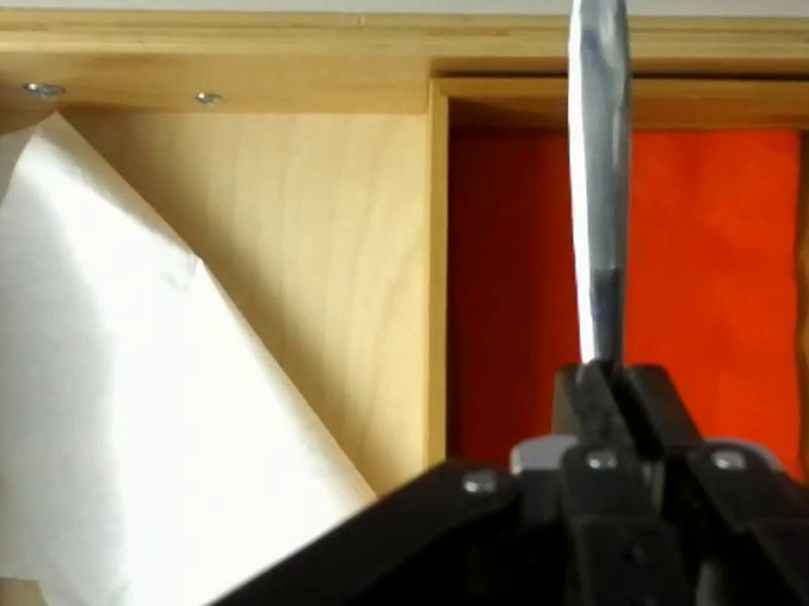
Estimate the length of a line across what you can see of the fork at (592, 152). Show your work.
Physical size ≈ 1.1 cm
Endpoints: (569, 152), (629, 152)
Size in the image = 629 - 569 = 60 px
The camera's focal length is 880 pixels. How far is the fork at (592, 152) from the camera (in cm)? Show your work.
Distance = focal length · physical size / size in the image = 880 · 1.1 / 60 = 16.1 cm
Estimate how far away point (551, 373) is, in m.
0.33
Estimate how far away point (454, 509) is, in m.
0.11
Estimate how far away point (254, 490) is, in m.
0.32
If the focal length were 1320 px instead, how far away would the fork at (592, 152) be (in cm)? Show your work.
Distance = focal length · physical size / size in the image = 1320 · 1.1 / 60 = 24.2 cm
